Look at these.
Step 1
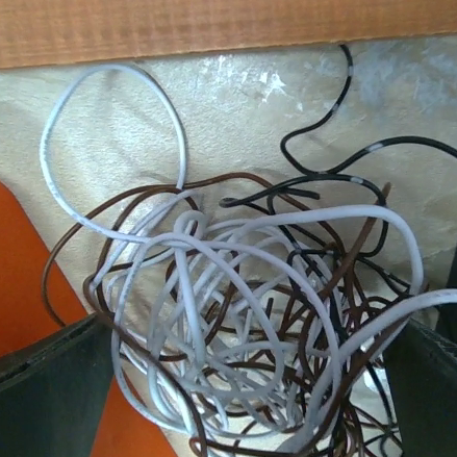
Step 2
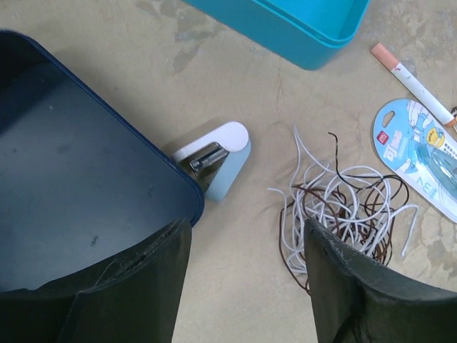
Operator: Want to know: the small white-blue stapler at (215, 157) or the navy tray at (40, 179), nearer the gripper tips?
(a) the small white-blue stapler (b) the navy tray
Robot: (a)
